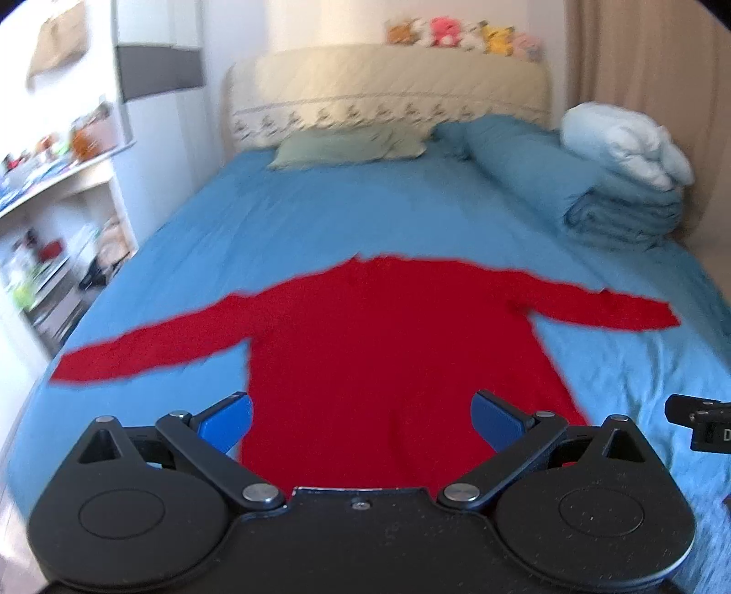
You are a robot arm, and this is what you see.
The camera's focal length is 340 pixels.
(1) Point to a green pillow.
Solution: column 352, row 146
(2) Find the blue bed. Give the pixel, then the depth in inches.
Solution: column 320, row 220, 34.4 inches
